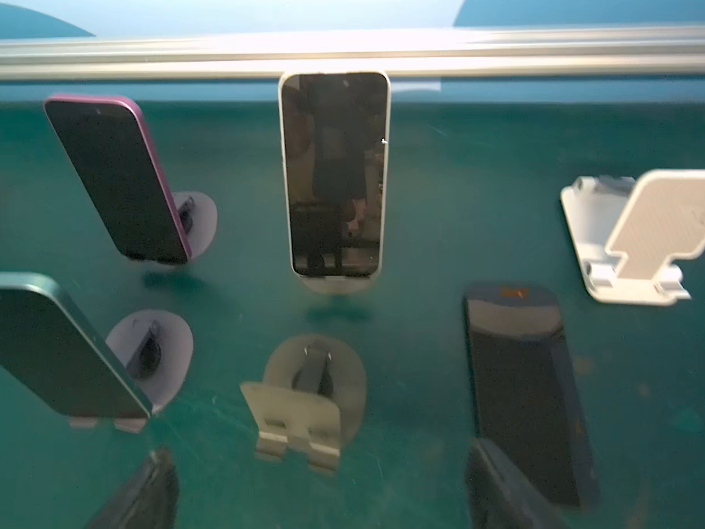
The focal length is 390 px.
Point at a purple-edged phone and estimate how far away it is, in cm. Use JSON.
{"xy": [101, 127], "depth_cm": 26.6}
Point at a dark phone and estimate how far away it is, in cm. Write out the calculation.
Position in the image: (521, 364)
Edge pixels: (476, 406), (575, 385)
Size in pixels = √((575 - 476)² + (406 - 385)²) = 101 px
Real size ≈ 7.5 cm
Depth = focal length × real size / size in pixels = 390 × 7.5 / 101 = 29.0 cm
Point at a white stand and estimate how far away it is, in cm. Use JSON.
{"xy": [643, 223], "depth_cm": 27.8}
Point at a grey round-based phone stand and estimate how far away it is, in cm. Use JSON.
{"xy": [158, 364], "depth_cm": 32.5}
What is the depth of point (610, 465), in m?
0.261
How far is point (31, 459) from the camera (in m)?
0.297
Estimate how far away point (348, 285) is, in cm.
34.8
